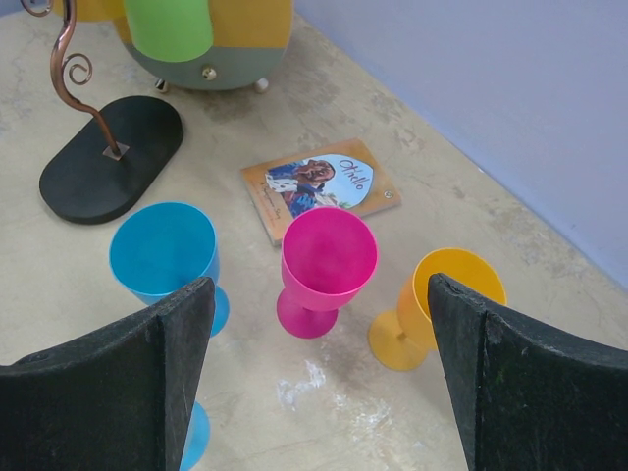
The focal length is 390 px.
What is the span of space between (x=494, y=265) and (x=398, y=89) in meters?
0.346

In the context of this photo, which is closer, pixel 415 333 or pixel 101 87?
pixel 415 333

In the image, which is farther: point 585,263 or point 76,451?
point 585,263

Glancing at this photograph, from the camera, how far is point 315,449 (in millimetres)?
401

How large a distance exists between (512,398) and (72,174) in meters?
0.554

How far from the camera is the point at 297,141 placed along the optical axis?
593 mm

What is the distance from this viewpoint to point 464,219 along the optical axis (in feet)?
1.870

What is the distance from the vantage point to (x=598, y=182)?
52.3cm

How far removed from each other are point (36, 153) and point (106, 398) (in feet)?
1.898

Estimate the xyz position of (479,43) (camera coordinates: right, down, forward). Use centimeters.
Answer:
(22.3, -27.7, 53.7)

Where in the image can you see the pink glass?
[329,250]

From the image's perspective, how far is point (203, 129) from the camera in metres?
0.578

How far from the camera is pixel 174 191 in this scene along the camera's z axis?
52.0 centimetres

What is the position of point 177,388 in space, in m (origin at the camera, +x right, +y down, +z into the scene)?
(-0.042, 0.043, 0.112)

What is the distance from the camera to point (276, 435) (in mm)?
402

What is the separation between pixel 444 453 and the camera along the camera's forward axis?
0.416m

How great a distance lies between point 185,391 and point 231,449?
323 millimetres

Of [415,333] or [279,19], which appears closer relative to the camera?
[415,333]
